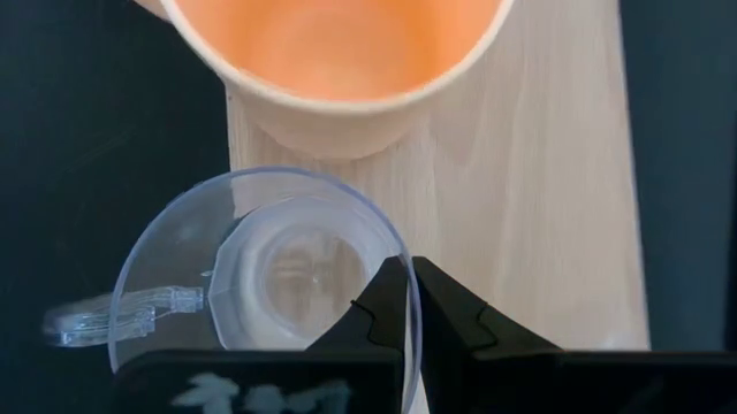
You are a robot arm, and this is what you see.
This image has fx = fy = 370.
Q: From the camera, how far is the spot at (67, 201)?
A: 18.8 centimetres, roughly.
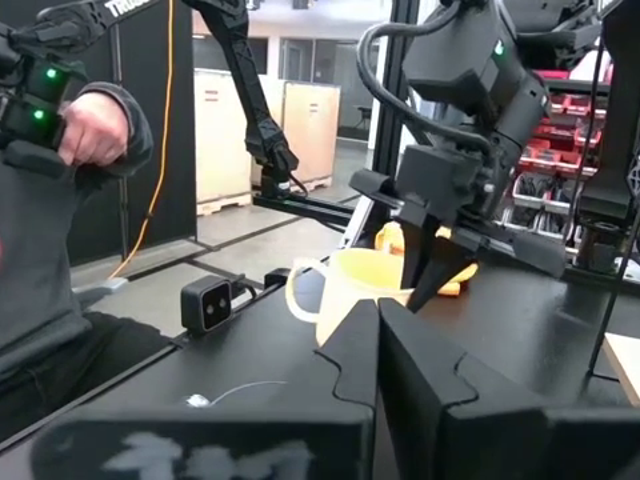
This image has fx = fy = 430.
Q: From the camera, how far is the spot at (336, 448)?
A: 3.5 centimetres, roughly.
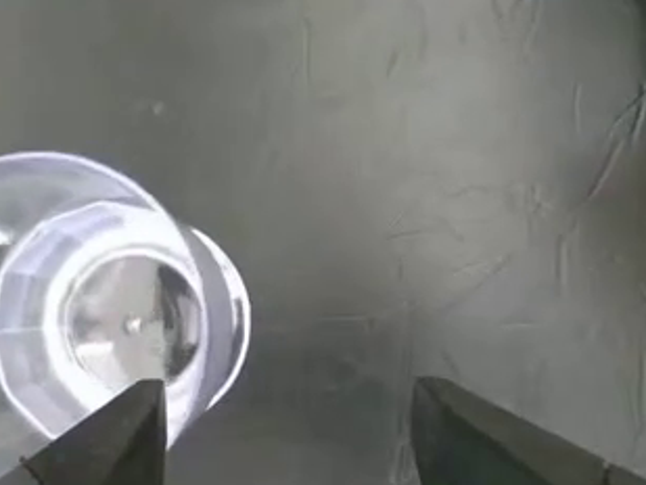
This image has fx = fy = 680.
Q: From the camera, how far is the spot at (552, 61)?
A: 21.0 centimetres, roughly.
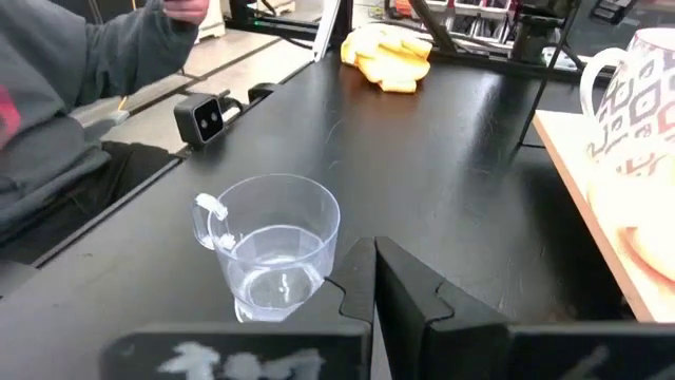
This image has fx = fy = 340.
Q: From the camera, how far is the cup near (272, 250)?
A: 22.5 centimetres, roughly.
